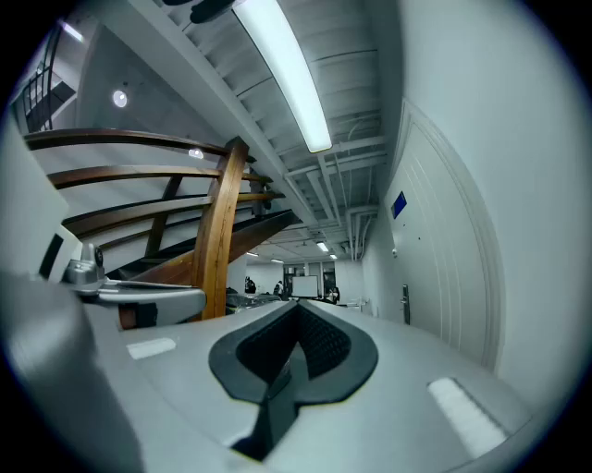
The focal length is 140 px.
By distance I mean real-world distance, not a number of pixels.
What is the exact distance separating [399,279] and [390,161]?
3.930ft

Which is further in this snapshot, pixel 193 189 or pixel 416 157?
pixel 193 189

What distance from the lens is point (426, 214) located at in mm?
619

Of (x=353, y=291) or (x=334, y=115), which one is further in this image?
(x=353, y=291)

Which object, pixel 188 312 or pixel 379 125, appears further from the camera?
pixel 379 125

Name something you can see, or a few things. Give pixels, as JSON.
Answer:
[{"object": "door", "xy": [442, 268]}]

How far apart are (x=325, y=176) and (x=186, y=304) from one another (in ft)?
4.793

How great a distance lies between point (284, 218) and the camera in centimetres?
188.9

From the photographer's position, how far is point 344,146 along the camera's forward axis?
1.019 metres

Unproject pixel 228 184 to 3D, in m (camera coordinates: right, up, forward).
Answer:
(-0.456, 0.310, 0.808)

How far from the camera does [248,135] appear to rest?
942mm

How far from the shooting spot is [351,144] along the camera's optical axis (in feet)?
3.274

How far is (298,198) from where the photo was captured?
184.1 cm

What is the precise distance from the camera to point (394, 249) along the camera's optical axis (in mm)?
1370

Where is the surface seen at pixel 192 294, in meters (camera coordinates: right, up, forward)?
(-0.098, -0.057, 0.103)

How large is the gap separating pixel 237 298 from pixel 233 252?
48.3 centimetres

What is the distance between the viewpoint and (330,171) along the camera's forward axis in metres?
1.328

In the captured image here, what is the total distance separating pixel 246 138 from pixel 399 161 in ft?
3.932
